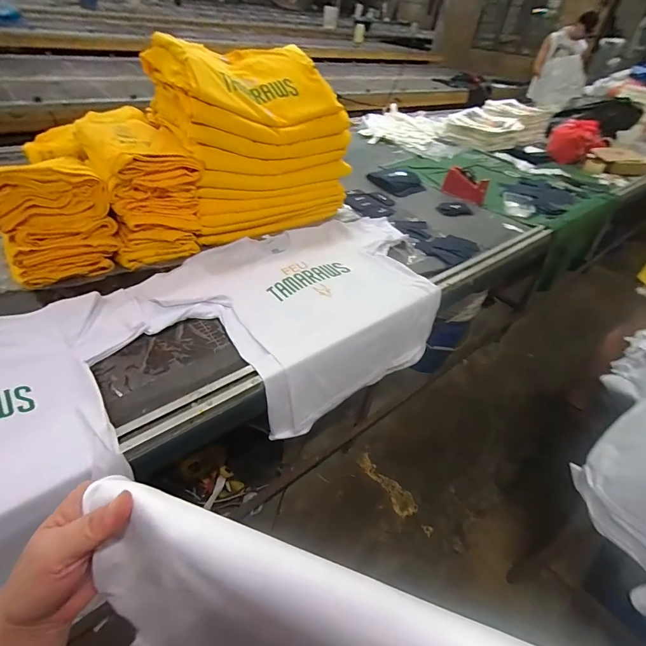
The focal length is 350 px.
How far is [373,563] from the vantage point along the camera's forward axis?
119.1cm

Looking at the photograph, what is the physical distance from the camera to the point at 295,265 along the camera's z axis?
1077mm

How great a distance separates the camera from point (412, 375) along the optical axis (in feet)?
4.877

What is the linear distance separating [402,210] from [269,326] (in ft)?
2.972

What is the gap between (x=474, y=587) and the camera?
1271 millimetres

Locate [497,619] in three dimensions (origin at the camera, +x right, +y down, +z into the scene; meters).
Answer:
(0.595, 1.011, 1.210)

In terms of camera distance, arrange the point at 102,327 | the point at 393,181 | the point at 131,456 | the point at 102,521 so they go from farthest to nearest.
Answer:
the point at 393,181 → the point at 102,327 → the point at 131,456 → the point at 102,521

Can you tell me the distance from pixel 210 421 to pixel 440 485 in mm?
1128

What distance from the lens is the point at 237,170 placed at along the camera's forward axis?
1064mm

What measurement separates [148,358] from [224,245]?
0.474 m

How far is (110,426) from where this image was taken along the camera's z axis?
0.608m

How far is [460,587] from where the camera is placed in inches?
50.08

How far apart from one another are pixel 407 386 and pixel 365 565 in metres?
0.649

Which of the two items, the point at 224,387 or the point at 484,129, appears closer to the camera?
the point at 224,387

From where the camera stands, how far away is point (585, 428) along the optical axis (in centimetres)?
175.1

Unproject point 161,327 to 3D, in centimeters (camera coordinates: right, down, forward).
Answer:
(-37.6, 1.1, 82.8)

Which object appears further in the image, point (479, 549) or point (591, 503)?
point (479, 549)

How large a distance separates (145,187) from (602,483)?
135.3cm

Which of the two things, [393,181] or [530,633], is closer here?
[530,633]

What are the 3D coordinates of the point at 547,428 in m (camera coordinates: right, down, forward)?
(1.146, 0.540, 1.810)

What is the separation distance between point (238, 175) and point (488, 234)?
955mm

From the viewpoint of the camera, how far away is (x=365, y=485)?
141.7 cm

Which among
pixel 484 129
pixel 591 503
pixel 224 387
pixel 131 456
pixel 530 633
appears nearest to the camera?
pixel 131 456
